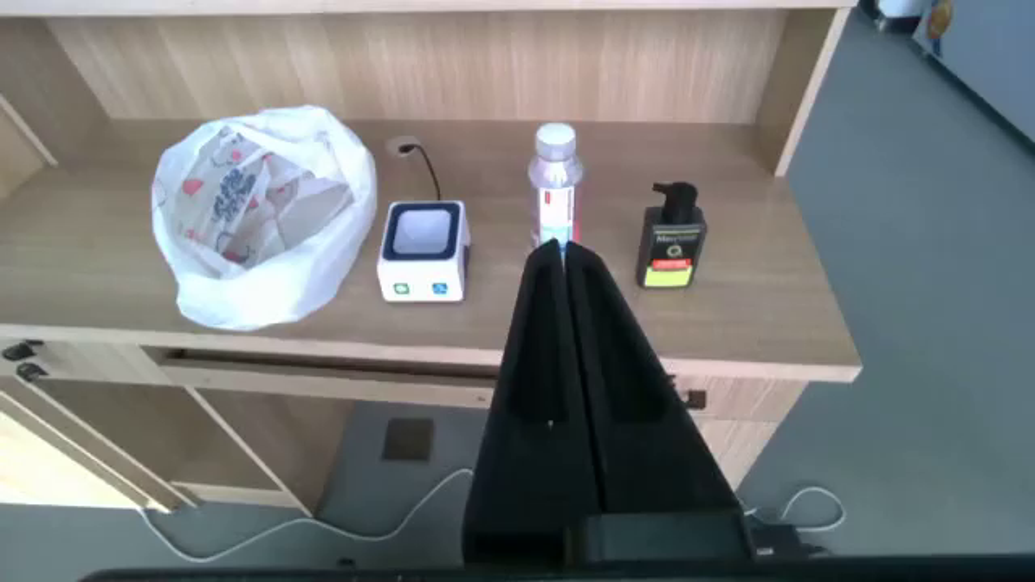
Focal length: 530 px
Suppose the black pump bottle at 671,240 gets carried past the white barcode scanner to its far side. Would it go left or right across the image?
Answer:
Left.
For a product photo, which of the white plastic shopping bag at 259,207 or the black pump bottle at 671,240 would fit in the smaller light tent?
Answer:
The black pump bottle.
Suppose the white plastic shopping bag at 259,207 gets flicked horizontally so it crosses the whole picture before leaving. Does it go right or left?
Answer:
Right.
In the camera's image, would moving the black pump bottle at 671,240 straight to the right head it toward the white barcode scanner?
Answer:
No.
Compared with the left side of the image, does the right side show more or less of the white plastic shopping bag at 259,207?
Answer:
Less.
